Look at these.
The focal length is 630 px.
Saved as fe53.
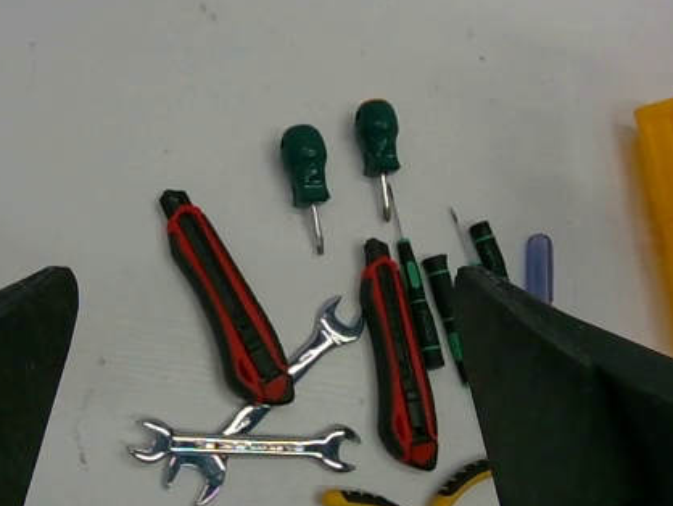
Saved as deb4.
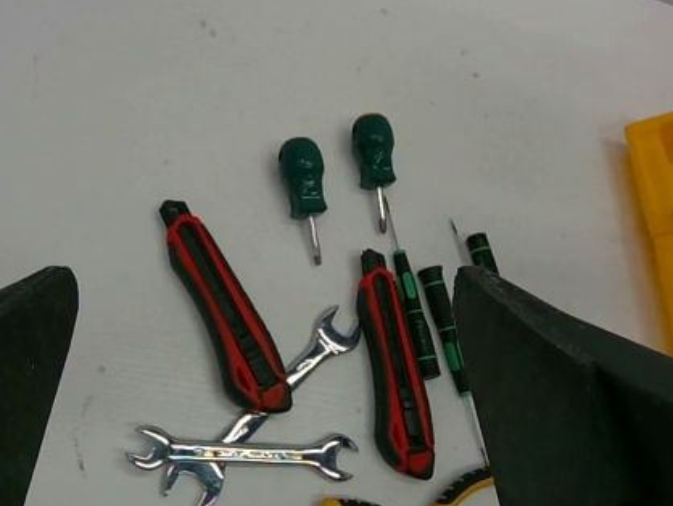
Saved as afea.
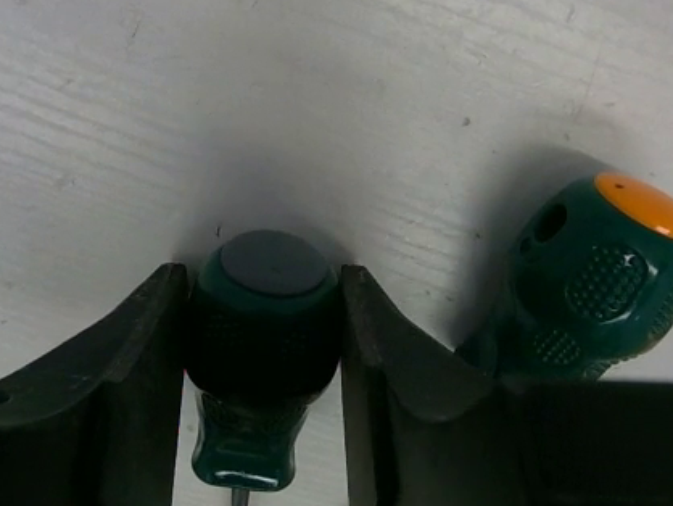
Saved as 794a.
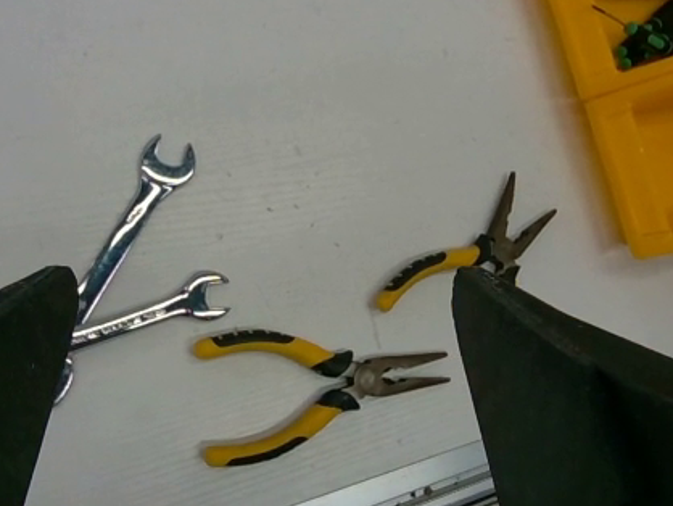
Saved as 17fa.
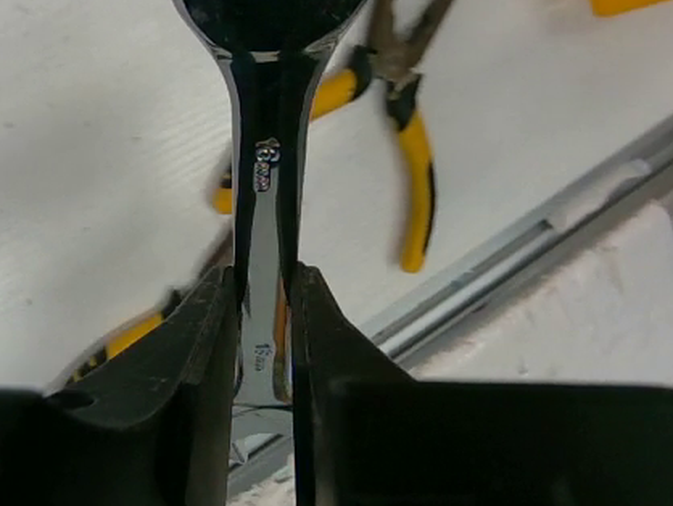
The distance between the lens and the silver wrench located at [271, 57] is 101 mm.
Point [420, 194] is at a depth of 305 mm.
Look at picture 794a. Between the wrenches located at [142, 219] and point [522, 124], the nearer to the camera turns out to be the wrenches located at [142, 219].
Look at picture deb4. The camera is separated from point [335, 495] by 410 mm.
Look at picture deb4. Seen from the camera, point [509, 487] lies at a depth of 121 mm.
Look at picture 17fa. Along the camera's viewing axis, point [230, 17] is 95 mm out.
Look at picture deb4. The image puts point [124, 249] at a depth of 409 mm.
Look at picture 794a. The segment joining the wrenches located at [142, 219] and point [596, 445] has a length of 312 mm.
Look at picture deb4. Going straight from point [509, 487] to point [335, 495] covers 311 mm.
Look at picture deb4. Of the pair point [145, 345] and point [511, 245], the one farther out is point [511, 245].
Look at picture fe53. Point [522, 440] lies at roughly 112 mm from the camera.
